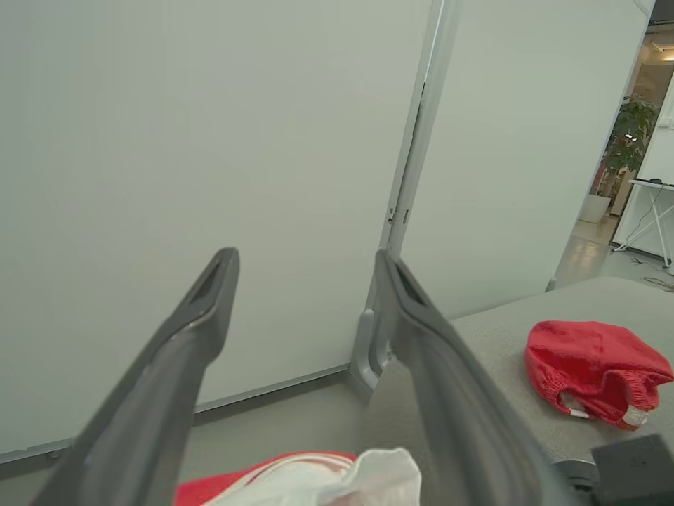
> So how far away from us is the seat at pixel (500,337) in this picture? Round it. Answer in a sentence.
Relative to the camera, the seat at pixel (500,337) sits at a depth of 0.62 metres.
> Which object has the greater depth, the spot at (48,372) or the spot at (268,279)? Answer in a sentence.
Of the pair the spot at (48,372) and the spot at (268,279), the one farther out is the spot at (268,279).
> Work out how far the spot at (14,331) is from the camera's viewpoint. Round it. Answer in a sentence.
The spot at (14,331) lies at roughly 0.43 metres from the camera.
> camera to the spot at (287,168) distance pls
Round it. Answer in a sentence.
The picture puts the spot at (287,168) at a depth of 0.61 metres.
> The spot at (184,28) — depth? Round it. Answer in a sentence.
Looking through the camera, the spot at (184,28) is about 0.42 metres away.
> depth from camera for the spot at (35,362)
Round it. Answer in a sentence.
In camera coordinates, the spot at (35,362) has a depth of 0.46 metres.
